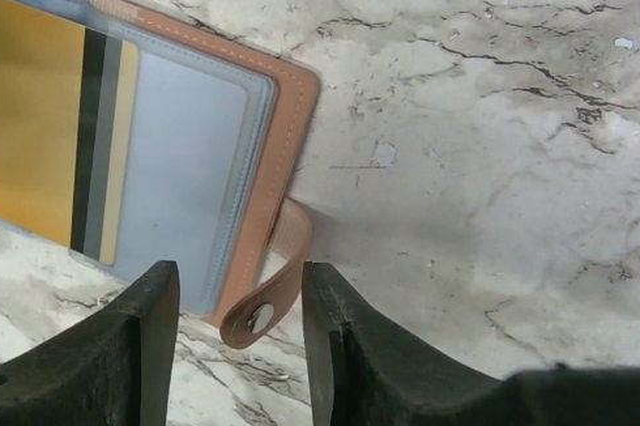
| lateral gap to the brown card holder at (277, 228) | right by 0.010m |
